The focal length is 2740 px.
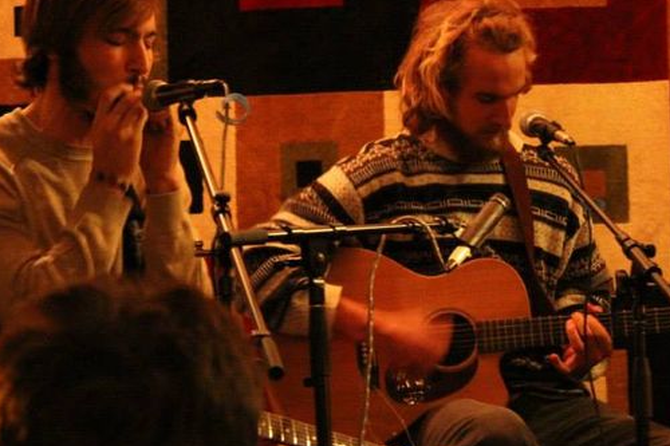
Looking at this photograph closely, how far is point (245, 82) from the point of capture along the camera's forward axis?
7567mm

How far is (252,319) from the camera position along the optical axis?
14.9ft

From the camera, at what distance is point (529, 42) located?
23.0 feet

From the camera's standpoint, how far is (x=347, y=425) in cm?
647

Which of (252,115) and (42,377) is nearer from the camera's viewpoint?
(42,377)

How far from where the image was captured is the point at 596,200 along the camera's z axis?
755 cm

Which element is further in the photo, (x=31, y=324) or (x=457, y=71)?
(x=457, y=71)

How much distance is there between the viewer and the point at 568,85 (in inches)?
297

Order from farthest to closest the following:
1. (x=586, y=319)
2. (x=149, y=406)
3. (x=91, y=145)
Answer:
(x=586, y=319) > (x=91, y=145) > (x=149, y=406)

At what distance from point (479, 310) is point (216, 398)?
4533 millimetres

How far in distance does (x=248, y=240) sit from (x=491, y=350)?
199cm

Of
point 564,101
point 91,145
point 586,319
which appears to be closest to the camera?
point 91,145

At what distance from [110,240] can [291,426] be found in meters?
0.75

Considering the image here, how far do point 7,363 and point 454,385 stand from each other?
14.7 ft

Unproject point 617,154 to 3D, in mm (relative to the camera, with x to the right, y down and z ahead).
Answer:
(776, -188, 7552)

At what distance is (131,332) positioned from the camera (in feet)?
6.76

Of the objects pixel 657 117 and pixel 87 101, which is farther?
pixel 657 117

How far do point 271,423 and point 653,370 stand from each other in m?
2.29

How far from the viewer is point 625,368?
24.6 ft

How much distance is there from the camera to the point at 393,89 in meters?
7.59

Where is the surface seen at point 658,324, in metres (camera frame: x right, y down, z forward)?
(0.76, 0.24, 6.48)

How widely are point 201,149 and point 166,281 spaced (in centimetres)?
262

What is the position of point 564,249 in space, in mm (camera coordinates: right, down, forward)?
(579, 67, 6922)
